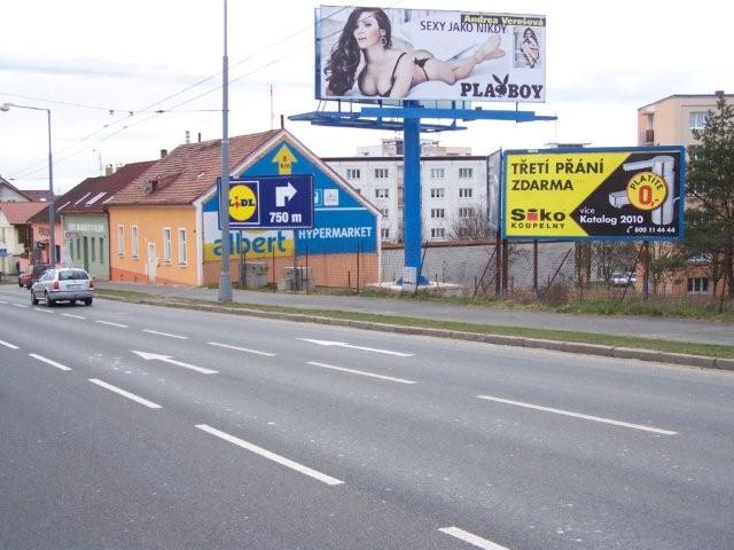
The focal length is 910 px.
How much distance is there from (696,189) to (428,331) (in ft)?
49.3

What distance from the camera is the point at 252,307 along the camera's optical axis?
26.9 m

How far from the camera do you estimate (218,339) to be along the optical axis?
18.9 m

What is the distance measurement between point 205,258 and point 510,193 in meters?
20.1

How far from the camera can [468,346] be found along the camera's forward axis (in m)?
17.0

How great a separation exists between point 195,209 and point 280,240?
4.61 meters

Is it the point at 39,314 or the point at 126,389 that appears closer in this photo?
the point at 126,389

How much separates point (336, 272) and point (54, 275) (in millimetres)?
16607

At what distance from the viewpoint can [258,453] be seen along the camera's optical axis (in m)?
8.23

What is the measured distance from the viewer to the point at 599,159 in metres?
24.4

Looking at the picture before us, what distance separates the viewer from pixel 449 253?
1834 inches

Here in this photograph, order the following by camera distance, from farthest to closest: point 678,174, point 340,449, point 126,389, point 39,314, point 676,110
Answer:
point 676,110, point 39,314, point 678,174, point 126,389, point 340,449

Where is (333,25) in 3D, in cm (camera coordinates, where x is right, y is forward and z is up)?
(-119, 3194, 880)

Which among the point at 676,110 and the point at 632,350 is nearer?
the point at 632,350

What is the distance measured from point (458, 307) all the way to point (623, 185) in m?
5.50

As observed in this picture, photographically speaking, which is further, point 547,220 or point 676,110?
point 676,110

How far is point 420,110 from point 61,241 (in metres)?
40.9

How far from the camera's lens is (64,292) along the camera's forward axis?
107ft

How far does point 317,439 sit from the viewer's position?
8773 mm

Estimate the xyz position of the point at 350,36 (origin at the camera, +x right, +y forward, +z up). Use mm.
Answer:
(-588, 32031, 8460)

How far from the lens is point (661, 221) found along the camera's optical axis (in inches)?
941

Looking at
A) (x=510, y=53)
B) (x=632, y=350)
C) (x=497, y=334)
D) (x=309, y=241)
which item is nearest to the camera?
(x=632, y=350)

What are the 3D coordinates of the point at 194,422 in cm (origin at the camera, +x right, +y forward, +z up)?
(-186, 976, -159)
